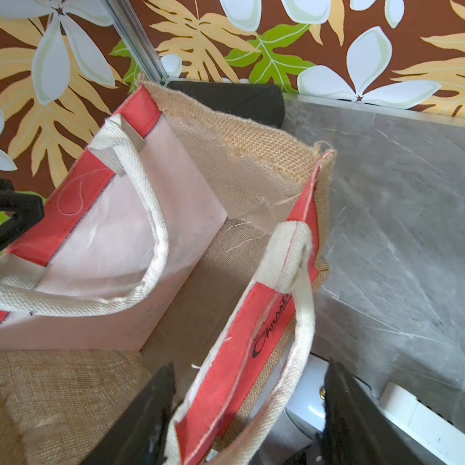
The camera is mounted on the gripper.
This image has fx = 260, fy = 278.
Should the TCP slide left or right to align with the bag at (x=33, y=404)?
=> Left.
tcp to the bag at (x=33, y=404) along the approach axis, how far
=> 2.3 inches.
